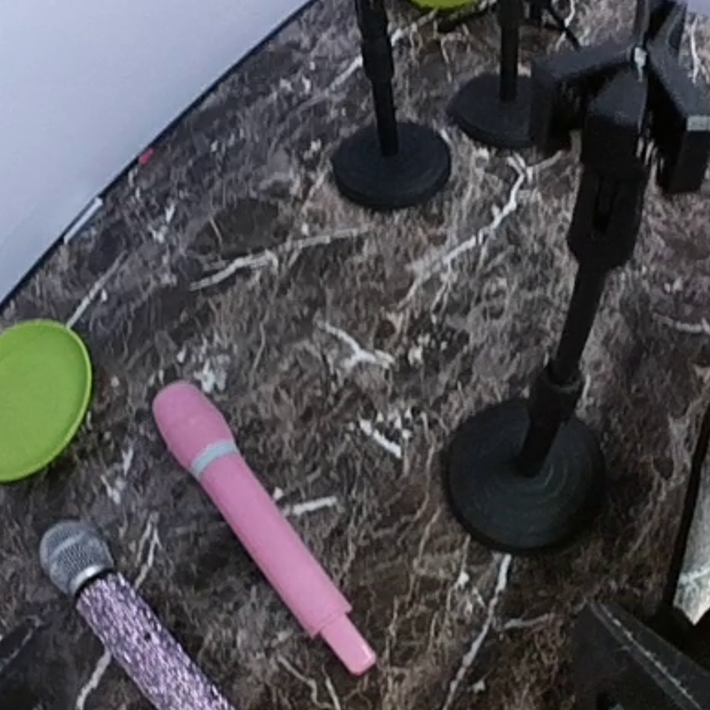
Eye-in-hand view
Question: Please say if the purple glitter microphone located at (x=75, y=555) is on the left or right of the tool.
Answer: left

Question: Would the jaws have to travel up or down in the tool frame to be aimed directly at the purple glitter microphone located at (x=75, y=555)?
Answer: down

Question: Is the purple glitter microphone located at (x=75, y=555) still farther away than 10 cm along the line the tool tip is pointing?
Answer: yes

